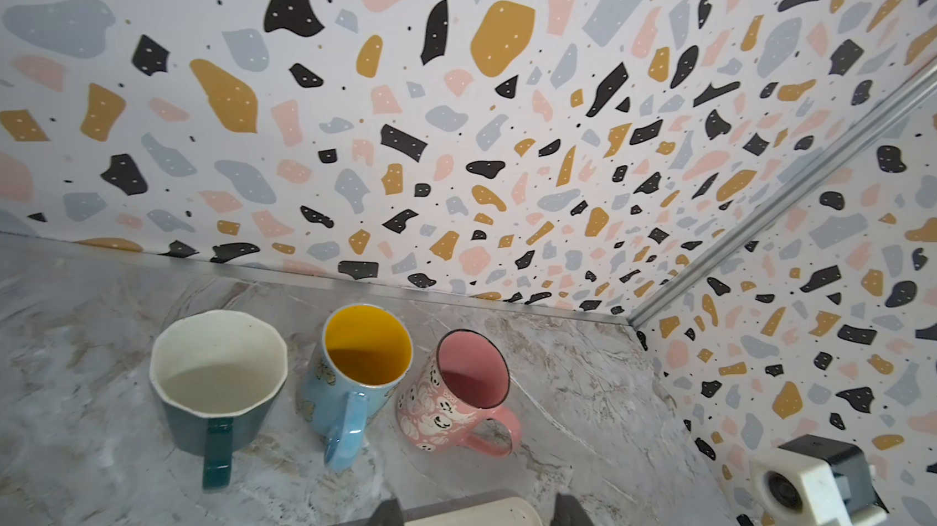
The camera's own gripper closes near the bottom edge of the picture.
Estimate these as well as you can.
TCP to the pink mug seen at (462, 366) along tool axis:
290 mm.
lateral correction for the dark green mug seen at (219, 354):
Left.
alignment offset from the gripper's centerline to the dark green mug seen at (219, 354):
213 mm left, 82 mm down.
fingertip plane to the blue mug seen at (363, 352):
270 mm.
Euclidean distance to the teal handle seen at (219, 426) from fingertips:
244 mm.
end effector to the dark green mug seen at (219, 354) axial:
201 mm.
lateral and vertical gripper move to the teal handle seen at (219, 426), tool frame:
178 mm left, 95 mm down.
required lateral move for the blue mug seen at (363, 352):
Left.
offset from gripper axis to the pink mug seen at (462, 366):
16 mm left, 158 mm down.
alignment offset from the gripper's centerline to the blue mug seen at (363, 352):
119 mm left, 126 mm down.
